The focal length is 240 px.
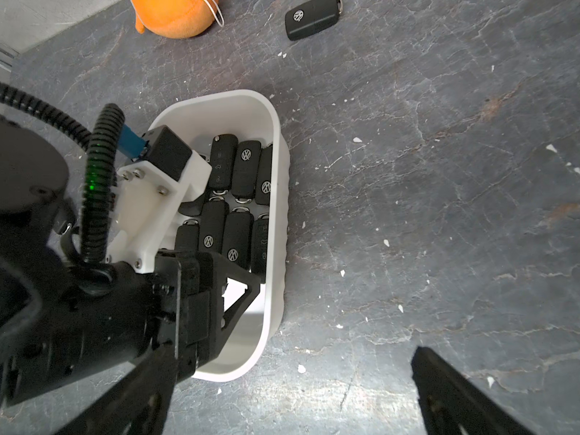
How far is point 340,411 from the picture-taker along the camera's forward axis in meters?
0.224

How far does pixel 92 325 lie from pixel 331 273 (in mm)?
185

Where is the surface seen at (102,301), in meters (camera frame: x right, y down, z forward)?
(-0.098, 0.041, 0.132)

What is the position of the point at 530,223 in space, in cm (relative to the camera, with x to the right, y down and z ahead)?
(20.0, 0.5, 19.6)

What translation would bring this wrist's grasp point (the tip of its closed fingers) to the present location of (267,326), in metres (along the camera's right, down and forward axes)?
(-0.021, 0.029, 0.098)

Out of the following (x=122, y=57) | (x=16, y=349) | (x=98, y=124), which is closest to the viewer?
(x=16, y=349)

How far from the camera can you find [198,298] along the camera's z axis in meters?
0.149

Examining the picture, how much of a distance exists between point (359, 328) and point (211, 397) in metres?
0.178

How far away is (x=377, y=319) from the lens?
0.737 ft

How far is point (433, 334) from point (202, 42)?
44.5 cm

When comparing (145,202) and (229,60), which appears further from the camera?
(229,60)

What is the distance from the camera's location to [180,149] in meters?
0.179

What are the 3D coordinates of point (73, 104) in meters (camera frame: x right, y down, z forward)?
(-0.390, -0.190, 0.453)

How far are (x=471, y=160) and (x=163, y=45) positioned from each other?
451 mm

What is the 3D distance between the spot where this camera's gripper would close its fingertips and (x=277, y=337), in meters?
0.173

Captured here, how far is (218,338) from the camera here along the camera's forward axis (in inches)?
6.36

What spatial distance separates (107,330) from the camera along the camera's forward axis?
13.0cm

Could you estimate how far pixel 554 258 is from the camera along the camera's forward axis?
187mm

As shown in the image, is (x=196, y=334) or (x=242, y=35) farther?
(x=242, y=35)

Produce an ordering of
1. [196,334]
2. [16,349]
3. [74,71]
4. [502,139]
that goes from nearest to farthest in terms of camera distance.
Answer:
[16,349]
[196,334]
[502,139]
[74,71]

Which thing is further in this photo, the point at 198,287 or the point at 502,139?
the point at 502,139

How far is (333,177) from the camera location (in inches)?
10.29

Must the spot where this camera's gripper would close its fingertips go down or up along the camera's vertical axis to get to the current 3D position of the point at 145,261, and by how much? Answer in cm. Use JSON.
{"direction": "up", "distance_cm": 2.5}

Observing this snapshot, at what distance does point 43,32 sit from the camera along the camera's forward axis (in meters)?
0.543

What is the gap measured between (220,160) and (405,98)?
21.3 centimetres

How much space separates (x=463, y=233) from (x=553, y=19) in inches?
7.77

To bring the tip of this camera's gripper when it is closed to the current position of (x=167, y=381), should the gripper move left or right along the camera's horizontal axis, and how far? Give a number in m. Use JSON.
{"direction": "left", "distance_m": 0.048}
